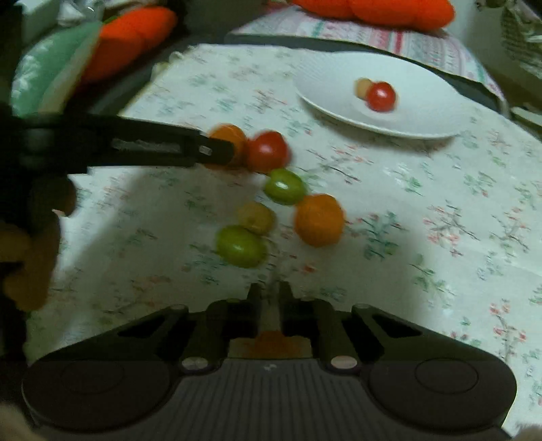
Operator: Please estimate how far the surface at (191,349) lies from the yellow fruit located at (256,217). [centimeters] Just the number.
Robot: 12.8
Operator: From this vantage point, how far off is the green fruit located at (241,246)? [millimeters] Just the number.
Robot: 168
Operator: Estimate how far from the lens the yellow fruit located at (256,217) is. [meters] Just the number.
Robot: 0.182
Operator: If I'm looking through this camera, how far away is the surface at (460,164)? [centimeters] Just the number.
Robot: 21.2
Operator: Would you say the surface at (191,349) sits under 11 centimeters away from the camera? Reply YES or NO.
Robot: YES
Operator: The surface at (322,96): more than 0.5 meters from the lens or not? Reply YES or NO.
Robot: NO
